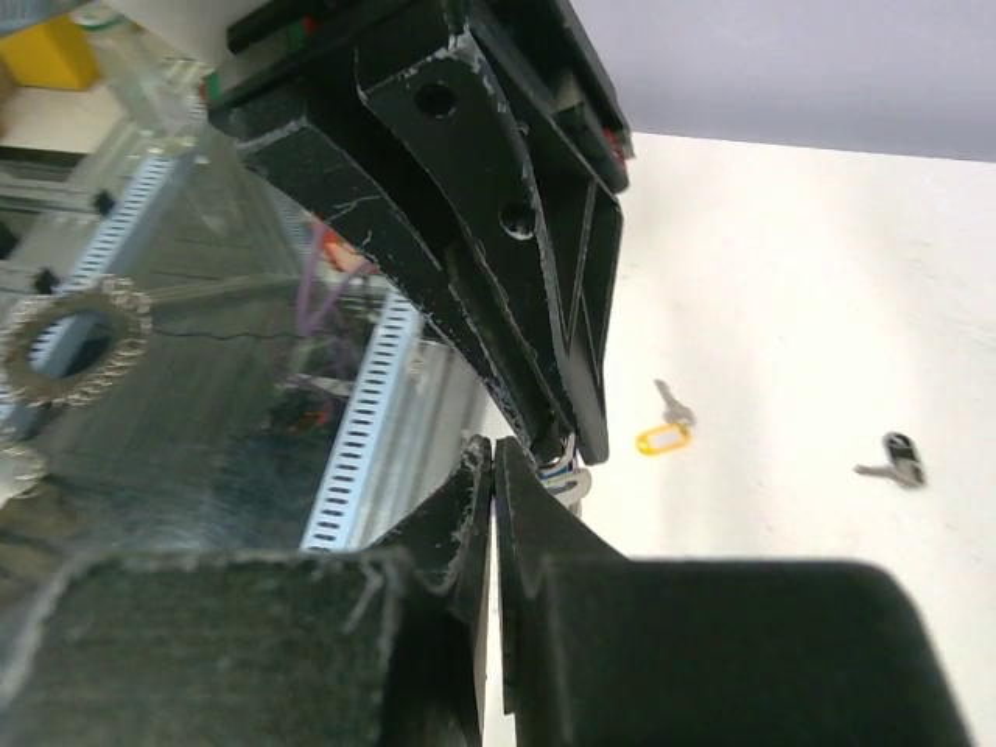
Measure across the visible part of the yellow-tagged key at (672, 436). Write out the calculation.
Real span ≈ 5.0 cm
Endpoints: (639, 448), (690, 430)
Span in the image = √((690 - 639)² + (448 - 430)²) = 54 px
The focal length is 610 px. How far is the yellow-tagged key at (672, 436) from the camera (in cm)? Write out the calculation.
Depth = focal length × real span / span in the image = 610 × 5.0 / 54 = 56.5 cm
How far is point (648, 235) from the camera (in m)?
0.664
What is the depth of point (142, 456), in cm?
55.8
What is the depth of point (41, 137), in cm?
200.9
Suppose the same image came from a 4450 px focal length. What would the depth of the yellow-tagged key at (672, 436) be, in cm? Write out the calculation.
Depth = focal length × real span / span in the image = 4450 × 5.0 / 54 = 412.0 cm
